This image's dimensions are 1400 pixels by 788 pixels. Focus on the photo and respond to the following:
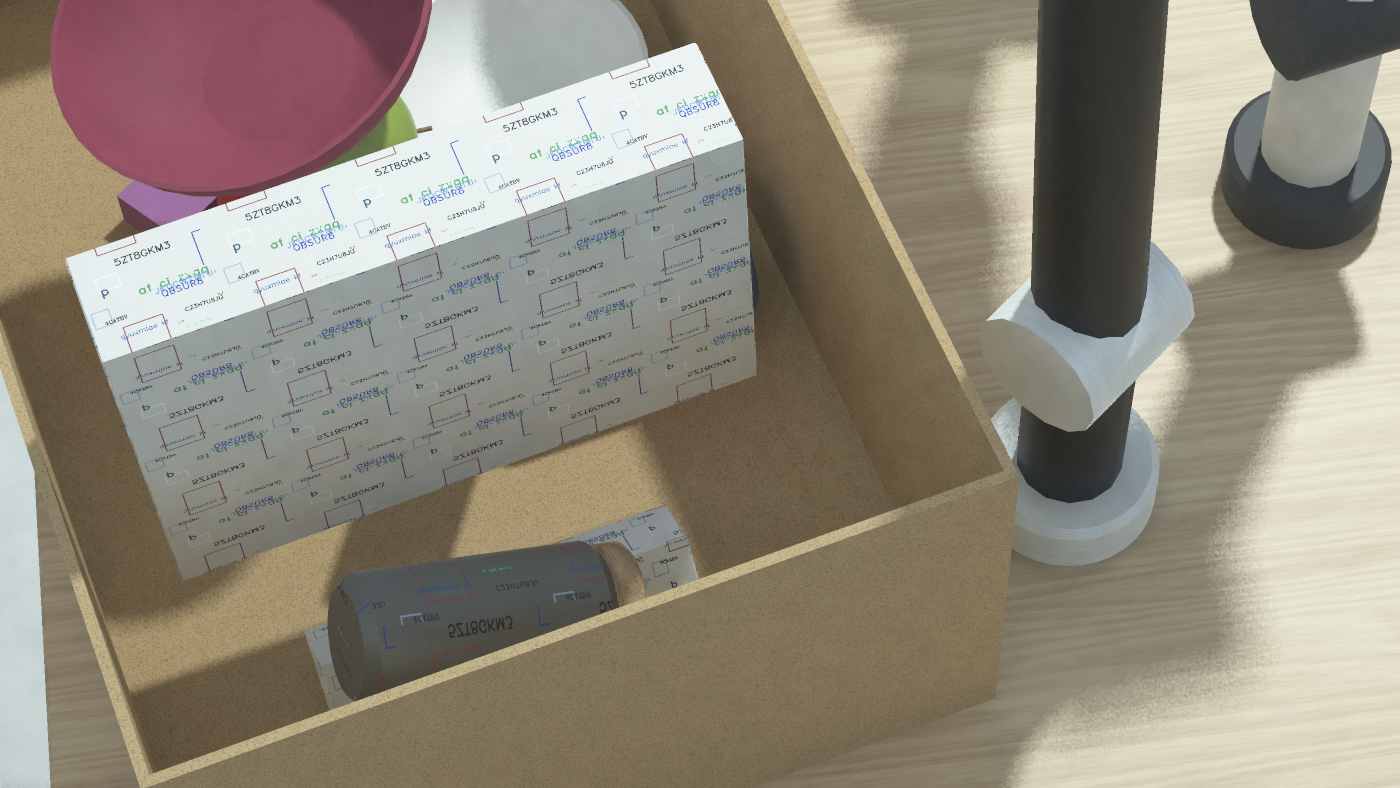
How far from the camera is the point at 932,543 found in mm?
1542

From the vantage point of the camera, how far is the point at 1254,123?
1.840m

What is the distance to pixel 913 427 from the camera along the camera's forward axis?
166.1 centimetres

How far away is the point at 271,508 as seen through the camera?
63.21 inches

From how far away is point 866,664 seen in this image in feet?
5.317

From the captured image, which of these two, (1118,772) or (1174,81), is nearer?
(1118,772)

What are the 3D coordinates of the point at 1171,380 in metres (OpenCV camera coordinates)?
(0.244, -0.007, 1.800)

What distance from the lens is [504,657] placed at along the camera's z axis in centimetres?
148.1

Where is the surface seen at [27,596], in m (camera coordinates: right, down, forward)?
(-0.502, 0.151, 2.602)

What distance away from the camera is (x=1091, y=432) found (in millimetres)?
1667

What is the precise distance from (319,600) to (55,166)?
0.310 m

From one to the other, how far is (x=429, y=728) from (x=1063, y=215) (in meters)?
0.355

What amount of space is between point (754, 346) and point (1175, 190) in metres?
0.323

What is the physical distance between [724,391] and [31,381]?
1.184ft

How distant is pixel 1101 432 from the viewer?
1669mm

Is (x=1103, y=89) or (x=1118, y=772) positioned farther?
(x=1118, y=772)

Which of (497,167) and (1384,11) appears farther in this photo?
(1384,11)
